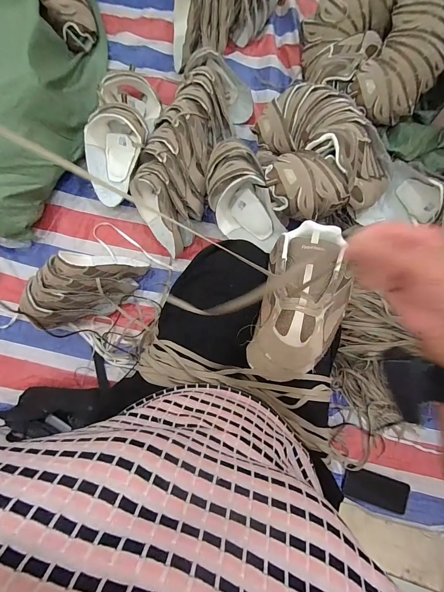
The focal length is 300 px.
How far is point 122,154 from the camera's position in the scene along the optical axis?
84.3cm

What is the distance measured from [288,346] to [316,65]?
2.728ft

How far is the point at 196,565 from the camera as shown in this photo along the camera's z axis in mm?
170

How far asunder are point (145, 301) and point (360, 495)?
3.477 ft

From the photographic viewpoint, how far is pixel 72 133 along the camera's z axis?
823 mm

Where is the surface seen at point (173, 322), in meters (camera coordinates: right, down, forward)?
(-0.087, 0.047, 0.542)

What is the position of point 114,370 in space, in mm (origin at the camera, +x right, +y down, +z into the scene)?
(-299, 208, 842)

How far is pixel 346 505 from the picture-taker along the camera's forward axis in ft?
2.521

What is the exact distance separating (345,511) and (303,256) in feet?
2.305

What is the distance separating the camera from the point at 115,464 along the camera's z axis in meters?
0.207

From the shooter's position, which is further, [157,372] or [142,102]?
[142,102]

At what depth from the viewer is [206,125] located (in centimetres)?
82.4

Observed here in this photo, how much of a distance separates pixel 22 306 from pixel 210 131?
0.673 m

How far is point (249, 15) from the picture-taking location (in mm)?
885

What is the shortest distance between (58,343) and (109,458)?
714 mm

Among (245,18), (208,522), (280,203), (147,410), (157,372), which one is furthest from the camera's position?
(245,18)

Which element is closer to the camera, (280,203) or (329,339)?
(329,339)

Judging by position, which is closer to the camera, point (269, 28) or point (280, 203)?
point (280, 203)

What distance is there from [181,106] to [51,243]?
1.740 feet

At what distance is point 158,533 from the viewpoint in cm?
18.0

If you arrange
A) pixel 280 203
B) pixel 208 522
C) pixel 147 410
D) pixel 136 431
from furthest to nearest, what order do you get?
1. pixel 280 203
2. pixel 147 410
3. pixel 136 431
4. pixel 208 522

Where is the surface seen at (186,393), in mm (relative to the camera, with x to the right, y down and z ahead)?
(-47, 128, 399)

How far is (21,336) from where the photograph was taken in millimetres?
860
